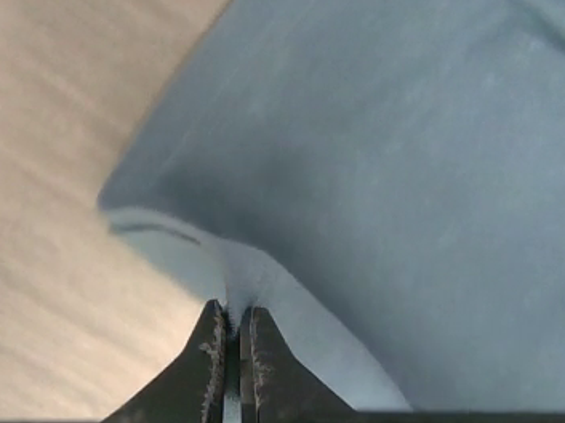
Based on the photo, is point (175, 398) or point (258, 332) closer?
point (175, 398)

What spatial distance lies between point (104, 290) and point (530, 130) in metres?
0.174

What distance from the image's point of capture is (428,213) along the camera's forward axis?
248mm

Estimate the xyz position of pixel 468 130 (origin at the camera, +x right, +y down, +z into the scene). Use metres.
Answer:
(0.070, -0.030, 0.243)

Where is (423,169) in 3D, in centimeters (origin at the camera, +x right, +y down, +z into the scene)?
(5.3, -1.6, 24.3)

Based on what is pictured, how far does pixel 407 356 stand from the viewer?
0.265m

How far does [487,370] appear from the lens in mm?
272

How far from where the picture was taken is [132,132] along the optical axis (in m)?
0.222

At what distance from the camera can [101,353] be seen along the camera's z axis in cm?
24.0

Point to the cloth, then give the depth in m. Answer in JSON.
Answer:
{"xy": [460, 127], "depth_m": 0.242}

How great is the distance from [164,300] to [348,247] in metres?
0.074

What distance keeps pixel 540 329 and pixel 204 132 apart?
6.52 inches

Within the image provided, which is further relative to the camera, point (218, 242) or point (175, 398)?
point (218, 242)

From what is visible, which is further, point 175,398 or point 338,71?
point 338,71

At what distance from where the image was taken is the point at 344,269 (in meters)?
0.249

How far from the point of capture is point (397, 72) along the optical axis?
231 millimetres

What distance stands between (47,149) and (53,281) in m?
0.049

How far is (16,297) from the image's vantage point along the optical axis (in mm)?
229
